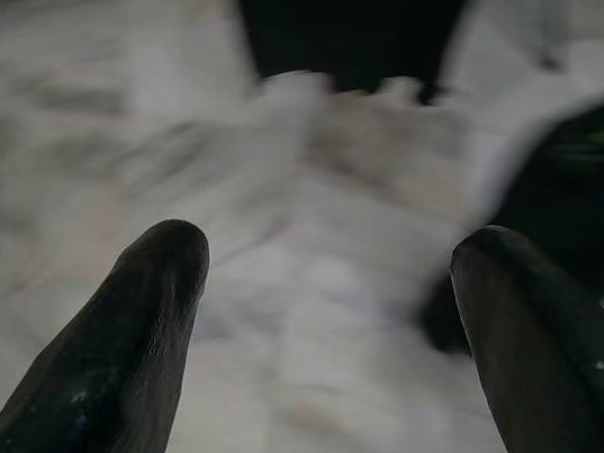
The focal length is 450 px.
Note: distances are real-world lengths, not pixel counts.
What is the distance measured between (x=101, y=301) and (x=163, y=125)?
2.824ft

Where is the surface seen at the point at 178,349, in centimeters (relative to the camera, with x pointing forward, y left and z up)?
(8.0, 2.2, -2.2)

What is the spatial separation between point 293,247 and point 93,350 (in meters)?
0.723

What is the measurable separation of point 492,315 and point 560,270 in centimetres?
1.4

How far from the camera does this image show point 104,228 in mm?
789

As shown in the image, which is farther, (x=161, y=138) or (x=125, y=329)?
(x=161, y=138)

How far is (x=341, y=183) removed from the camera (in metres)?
0.822

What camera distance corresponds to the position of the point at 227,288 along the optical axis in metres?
0.755

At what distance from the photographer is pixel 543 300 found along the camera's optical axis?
0.071 metres

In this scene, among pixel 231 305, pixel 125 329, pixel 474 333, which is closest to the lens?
pixel 125 329

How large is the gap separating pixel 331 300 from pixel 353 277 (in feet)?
0.182

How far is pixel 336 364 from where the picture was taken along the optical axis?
0.722 metres

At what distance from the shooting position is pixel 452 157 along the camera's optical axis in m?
0.840

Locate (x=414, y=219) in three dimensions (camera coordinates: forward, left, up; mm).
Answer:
(797, -196, 11)

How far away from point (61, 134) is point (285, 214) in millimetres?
461

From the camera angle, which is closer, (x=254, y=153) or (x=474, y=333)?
(x=474, y=333)

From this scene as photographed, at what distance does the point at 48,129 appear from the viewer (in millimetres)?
860

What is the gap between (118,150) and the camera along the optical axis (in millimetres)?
845

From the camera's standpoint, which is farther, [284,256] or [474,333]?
[284,256]

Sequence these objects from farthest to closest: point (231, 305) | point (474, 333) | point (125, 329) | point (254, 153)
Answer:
1. point (254, 153)
2. point (231, 305)
3. point (474, 333)
4. point (125, 329)

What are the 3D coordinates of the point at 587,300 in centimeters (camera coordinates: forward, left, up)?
(7.0, -4.4, -1.1)

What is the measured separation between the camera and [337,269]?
770mm

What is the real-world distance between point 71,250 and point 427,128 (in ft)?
2.246
